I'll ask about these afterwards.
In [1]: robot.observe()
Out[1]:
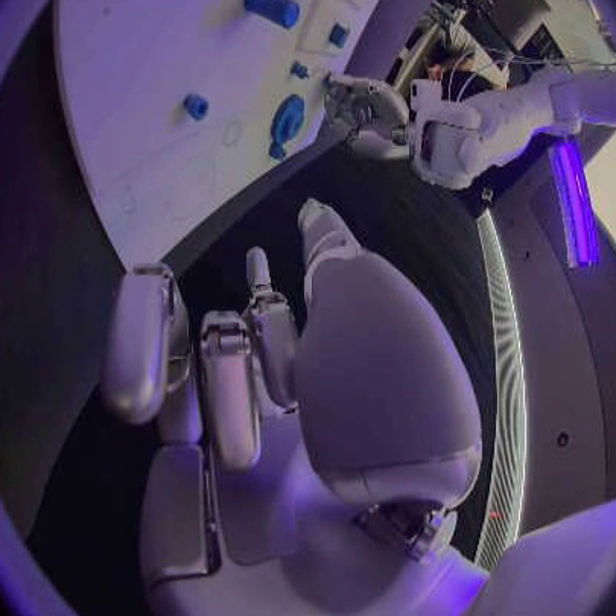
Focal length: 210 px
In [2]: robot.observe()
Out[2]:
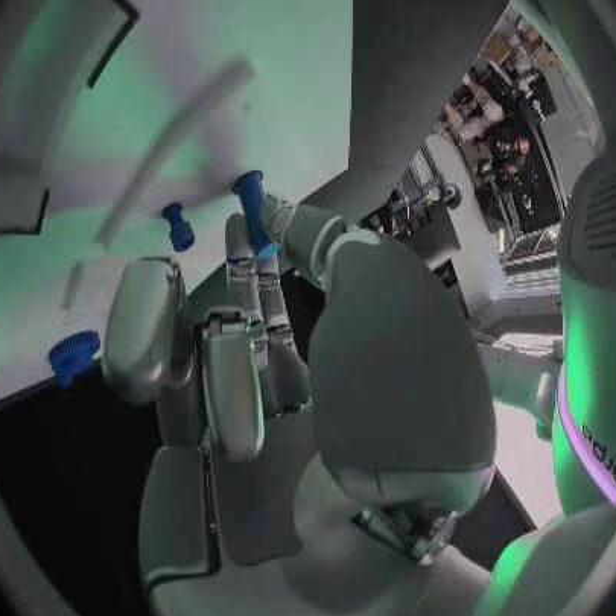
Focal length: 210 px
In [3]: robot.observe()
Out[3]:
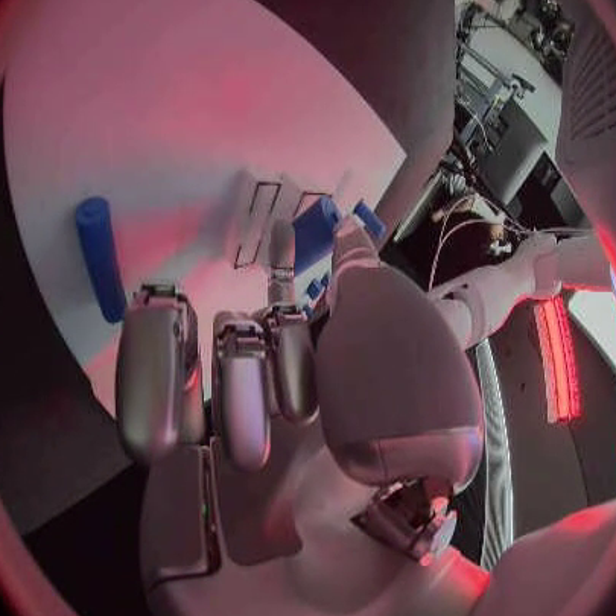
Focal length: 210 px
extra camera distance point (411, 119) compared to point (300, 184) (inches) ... 2.2
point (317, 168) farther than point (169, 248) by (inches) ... 1.9
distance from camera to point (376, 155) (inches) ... 7.9
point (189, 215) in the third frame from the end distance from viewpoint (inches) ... 8.0
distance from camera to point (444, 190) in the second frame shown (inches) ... 48.3
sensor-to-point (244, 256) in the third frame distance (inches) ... 5.4
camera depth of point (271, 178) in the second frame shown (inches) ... 5.6
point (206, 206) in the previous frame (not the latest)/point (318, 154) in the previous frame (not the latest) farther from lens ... point (318, 154) in the previous frame (not the latest)
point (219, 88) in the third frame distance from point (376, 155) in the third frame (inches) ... 7.5
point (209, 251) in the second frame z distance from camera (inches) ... 7.3
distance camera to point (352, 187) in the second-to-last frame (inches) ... 11.3
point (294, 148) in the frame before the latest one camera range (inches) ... 5.0
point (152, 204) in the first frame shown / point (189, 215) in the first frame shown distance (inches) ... 2.4
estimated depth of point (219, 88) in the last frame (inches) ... 2.5
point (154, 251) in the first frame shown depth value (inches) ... 7.1
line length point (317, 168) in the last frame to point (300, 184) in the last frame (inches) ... 0.7
